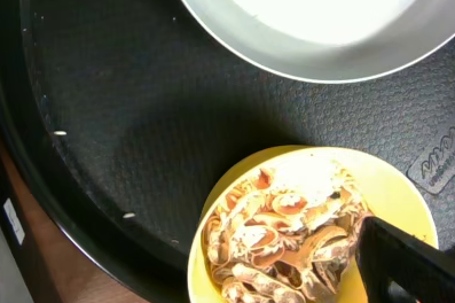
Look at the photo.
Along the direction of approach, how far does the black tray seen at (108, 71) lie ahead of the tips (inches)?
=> Around 4.7 in
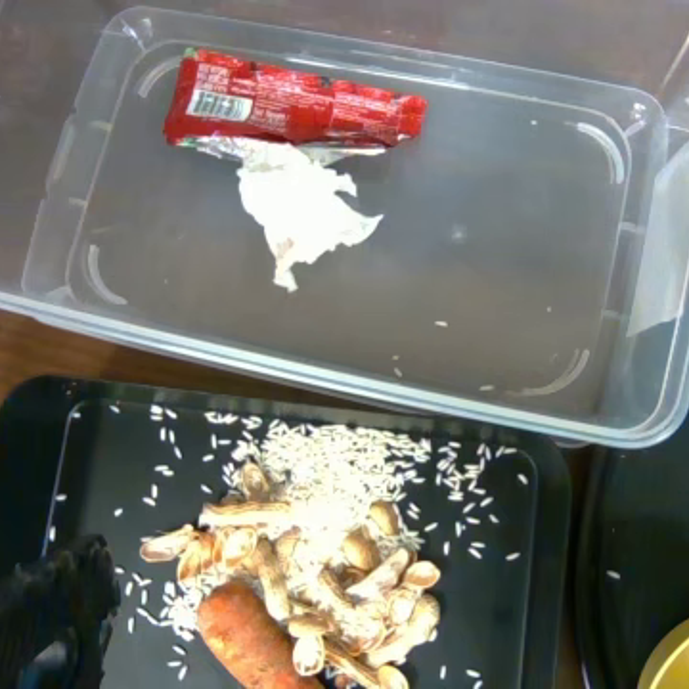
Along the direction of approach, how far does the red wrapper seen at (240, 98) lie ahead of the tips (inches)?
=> Around 11.6 in
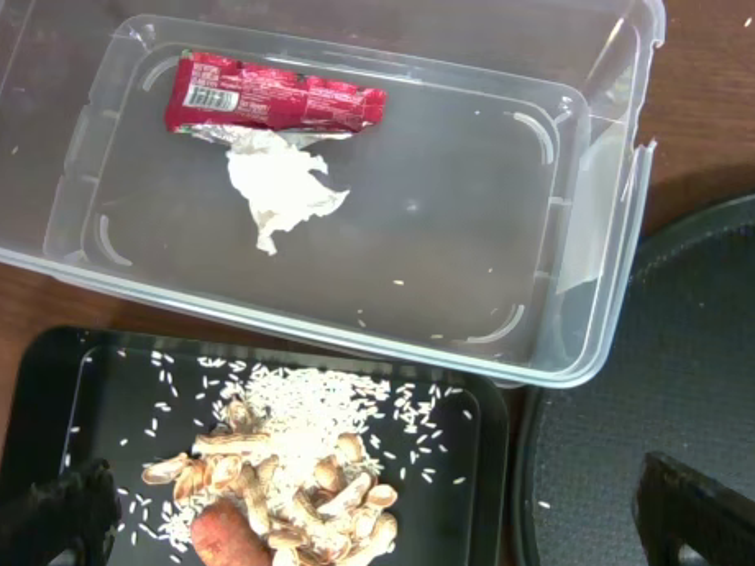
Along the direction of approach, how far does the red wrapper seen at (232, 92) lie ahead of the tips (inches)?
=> Around 11.7 in
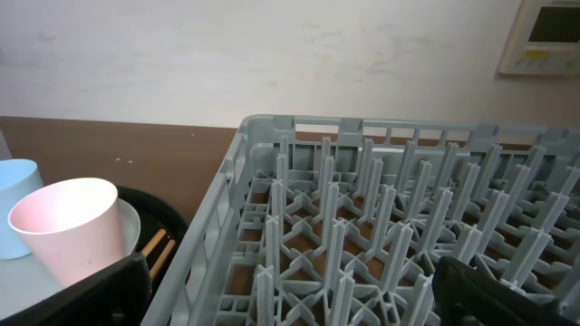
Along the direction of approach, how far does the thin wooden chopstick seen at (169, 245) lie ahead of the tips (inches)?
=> Around 7.1 in
